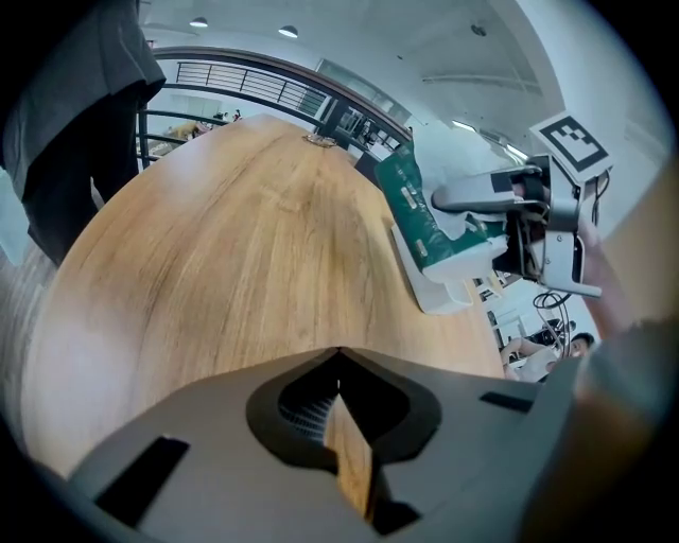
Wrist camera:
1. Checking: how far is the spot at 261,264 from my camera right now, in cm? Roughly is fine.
15 cm
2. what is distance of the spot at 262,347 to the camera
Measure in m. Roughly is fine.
0.12 m
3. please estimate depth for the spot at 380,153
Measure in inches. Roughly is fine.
18 in
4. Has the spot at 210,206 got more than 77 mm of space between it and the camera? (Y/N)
Y
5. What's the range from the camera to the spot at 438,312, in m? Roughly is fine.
0.25 m
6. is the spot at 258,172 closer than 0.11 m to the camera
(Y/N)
N
